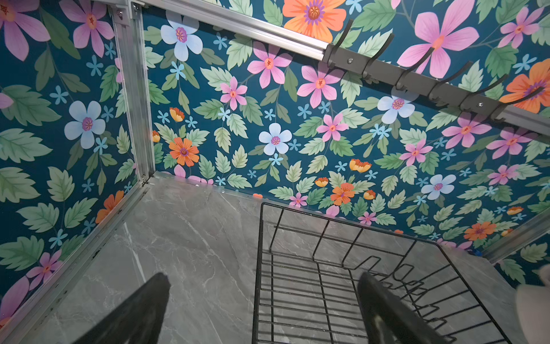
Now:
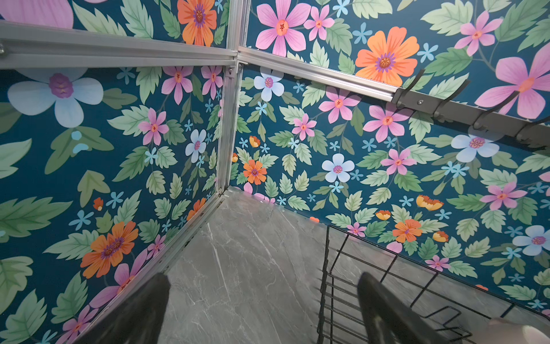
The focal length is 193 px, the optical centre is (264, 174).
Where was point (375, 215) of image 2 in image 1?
[315, 183]
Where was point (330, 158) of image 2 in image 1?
[266, 129]
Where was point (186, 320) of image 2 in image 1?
out of view
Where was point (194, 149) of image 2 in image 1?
[83, 130]
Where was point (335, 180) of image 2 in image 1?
[274, 152]
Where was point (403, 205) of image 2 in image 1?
[338, 171]
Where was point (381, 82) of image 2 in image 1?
[312, 37]
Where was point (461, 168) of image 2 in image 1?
[385, 130]
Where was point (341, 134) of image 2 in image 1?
[275, 100]
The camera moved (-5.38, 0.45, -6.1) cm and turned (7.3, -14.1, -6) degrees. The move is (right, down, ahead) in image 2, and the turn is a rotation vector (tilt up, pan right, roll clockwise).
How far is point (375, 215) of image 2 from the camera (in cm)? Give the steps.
In image 1: (315, 183)
Lens distortion: small
With the camera's turn undone = (315, 183) rotated by (-7.3, 14.1, 6) degrees = (369, 219)
Shift in x = 369 − 375 = -6 px, too small to triangulate
Depth by eye ≈ 58.6 cm
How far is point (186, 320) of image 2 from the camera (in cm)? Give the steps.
In image 1: out of view, so can't triangulate
Depth by eye ≈ 35.3 cm
